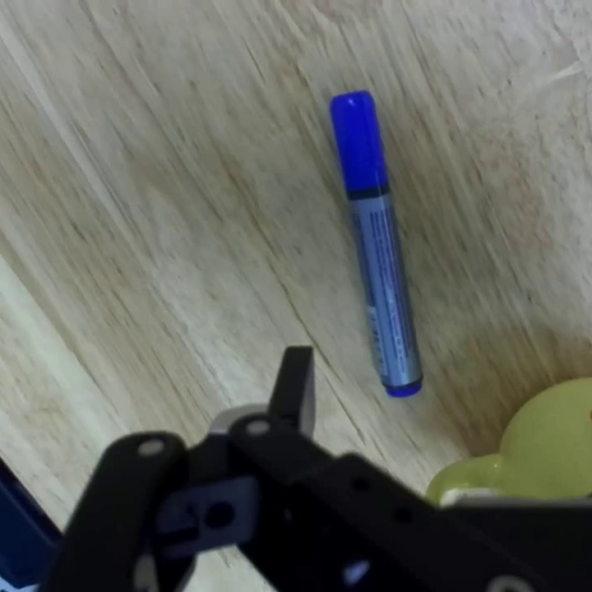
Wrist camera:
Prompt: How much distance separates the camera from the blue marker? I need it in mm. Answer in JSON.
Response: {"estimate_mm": 226}

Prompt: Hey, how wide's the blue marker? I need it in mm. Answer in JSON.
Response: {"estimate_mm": 17}

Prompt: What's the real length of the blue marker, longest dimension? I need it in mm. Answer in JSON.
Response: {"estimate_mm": 127}

